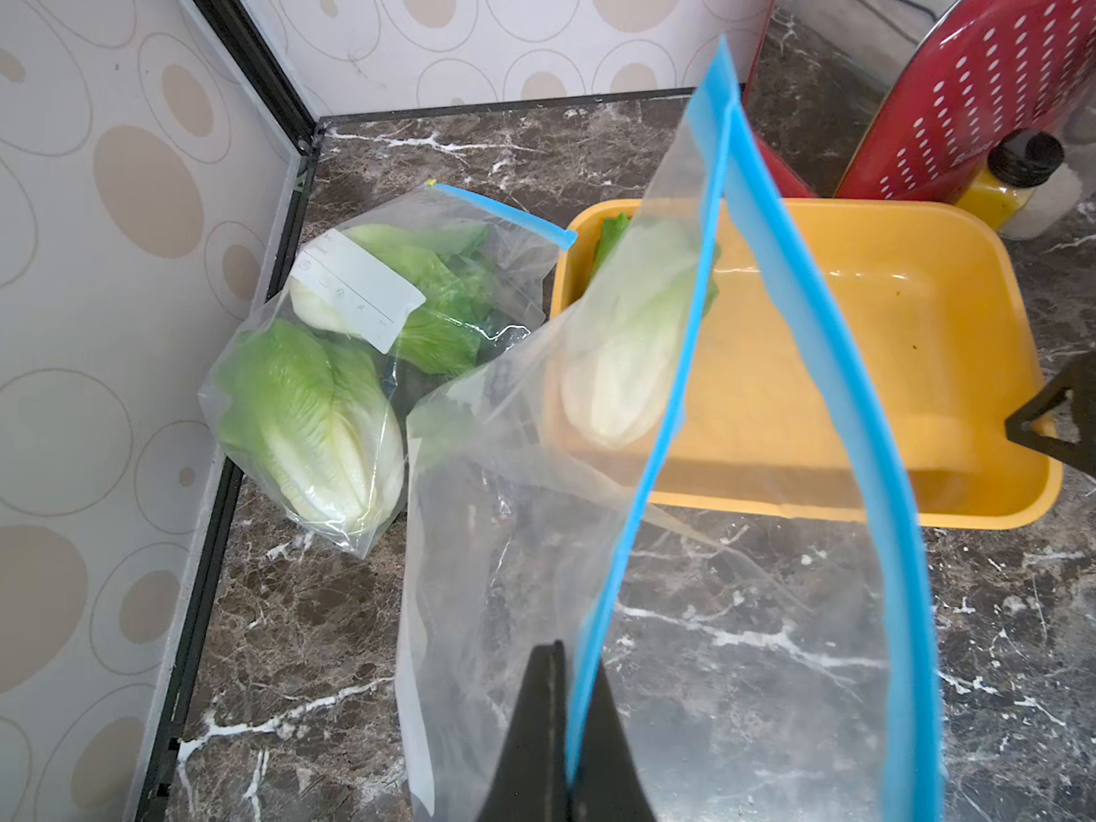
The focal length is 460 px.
Question: Camera's view: is leftward or rightward the way to push the red perforated colander so it ends up touching the cabbage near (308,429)?
Answer: Leftward

Question: If you widened the canvas to add room next to the cabbage on the side away from the red perforated colander, which edge would you extend, left or right?
Answer: Left

Question: A scanner reads this picture one horizontal line at a time, beginning with the bottom line. Which of the blue zip strip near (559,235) or the red perforated colander does it reach first?
Answer: The blue zip strip

Question: If the items were listed from top to bottom as they appear in the image, would the blue zip strip come before the red perforated colander?
Answer: No

